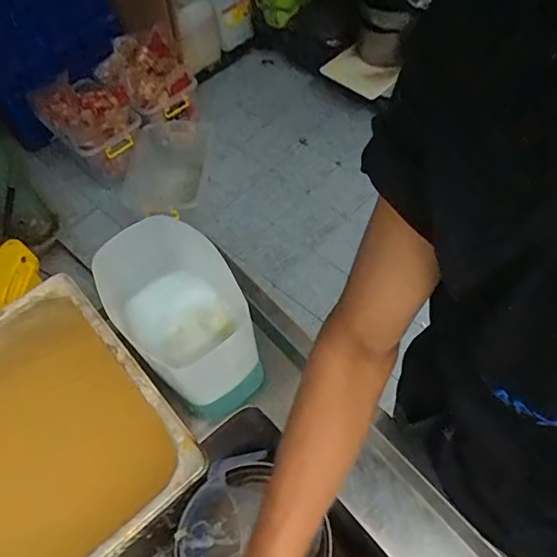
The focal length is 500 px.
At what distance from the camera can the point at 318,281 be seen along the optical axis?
1.691 metres

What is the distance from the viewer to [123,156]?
183.4 centimetres

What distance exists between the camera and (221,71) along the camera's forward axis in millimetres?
2116

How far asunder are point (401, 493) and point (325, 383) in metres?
0.272

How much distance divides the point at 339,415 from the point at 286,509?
92 millimetres

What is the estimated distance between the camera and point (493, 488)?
1.486 ft

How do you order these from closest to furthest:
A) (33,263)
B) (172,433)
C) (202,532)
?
1. (172,433)
2. (202,532)
3. (33,263)

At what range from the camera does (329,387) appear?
1.431 ft

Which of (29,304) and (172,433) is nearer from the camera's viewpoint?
(172,433)

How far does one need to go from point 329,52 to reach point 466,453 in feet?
6.161

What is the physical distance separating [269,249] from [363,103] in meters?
0.720

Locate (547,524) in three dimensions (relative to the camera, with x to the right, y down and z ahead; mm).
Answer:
(228, 208, 422)

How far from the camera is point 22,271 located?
1.472 meters

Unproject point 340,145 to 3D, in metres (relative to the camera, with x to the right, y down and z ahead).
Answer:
(0.239, -0.510, 1.909)

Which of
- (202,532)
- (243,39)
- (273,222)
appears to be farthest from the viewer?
(243,39)

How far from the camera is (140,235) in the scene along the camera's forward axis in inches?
22.98

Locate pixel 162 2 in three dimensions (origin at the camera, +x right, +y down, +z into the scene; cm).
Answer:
(-43.0, -102.4, 185.0)

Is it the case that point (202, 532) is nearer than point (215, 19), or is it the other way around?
point (202, 532)

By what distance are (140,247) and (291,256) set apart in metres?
1.160

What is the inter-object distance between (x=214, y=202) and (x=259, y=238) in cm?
19.7

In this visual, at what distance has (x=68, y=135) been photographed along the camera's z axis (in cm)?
162.3

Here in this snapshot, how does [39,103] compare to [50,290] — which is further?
[39,103]

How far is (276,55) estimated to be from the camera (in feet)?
7.624
